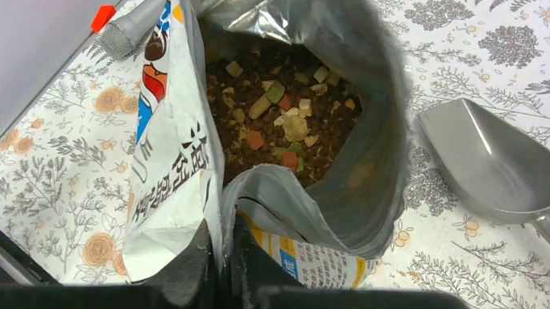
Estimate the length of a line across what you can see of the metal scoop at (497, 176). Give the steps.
Physical size ≈ 8.2 cm
Edges: (475, 212), (524, 133)
Size in pixels = √((524 - 475)² + (212 - 133)²) = 93 px
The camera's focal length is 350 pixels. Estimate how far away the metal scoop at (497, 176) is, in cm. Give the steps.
Distance = focal length × physical size / size in pixels = 350 × 8.2 / 93 = 30.9 cm
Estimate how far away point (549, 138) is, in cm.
33.8
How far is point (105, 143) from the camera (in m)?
0.47
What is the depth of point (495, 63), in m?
0.39
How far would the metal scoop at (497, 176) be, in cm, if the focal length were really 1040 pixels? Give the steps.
Distance = focal length × physical size / size in pixels = 1040 × 8.2 / 93 = 91.7 cm
